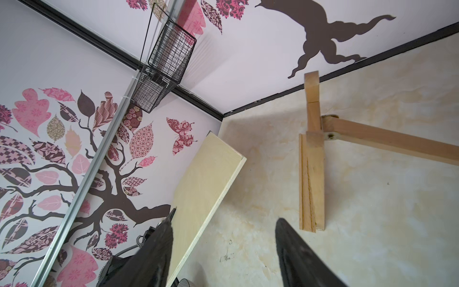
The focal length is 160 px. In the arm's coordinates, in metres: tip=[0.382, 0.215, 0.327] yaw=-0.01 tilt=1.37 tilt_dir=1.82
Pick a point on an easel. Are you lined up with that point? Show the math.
Easel: at (327, 128)
Going straight down, the gripper lands at: (394, 280)
Gap right in the image ≈ 0.059 m, after correcting for the viewing angle (in raw pixels, the point is left of the landing spot)
Gap up in the image ≈ 0.104 m
Image right, in the arm's axes = (cos(yaw), sin(yaw)) = (cos(-0.01), sin(-0.01)) = (1.000, -0.010)
Image up, in the arm's axes = (-sin(yaw), cos(yaw)) = (0.010, 1.000)
Move = gap right · image right + gap up · image up = 0.059 · (1.000, -0.010) + 0.104 · (0.010, 1.000) = (0.060, 0.103) m
Target = tip + move = (0.382, 0.215) + (0.060, 0.103) = (0.442, 0.318) m
Length of the move = √(0.060² + 0.103²) = 0.119 m
Lined up (within 0.02 m)? 0.119 ≥ 0.02, so no
